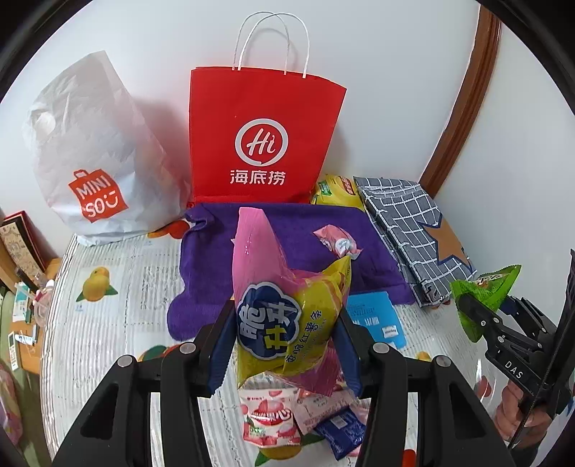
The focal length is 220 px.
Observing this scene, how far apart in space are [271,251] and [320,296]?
30 mm

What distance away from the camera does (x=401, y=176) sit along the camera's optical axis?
597 millimetres

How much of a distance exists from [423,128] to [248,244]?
651 mm

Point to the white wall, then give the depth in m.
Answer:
(377,89), 0.368 m

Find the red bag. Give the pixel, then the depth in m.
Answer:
(264, 136), 0.309 m

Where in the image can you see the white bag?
(96,154)

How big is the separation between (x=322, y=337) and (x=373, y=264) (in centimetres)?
31.6

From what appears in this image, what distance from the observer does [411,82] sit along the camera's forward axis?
351 mm

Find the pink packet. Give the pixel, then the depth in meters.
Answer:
(251, 247), 0.101 meters

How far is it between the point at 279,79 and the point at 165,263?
1.066 ft

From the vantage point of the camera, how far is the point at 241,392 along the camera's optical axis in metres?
0.216

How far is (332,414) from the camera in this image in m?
0.205

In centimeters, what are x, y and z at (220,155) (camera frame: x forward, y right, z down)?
(31.6, -9.9, -15.0)

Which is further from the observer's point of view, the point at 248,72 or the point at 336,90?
the point at 336,90

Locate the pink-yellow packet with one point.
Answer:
(276,305)

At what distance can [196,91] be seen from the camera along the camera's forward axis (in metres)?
0.224

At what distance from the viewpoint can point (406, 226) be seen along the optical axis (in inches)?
18.23

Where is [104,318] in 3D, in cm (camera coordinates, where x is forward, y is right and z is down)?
(23.0, -26.0, 9.9)

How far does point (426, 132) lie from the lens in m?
0.479

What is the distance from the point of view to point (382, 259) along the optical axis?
36.8 cm

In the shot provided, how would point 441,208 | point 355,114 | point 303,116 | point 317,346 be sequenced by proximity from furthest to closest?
point 441,208
point 355,114
point 303,116
point 317,346

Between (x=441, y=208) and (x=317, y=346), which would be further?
(x=441, y=208)
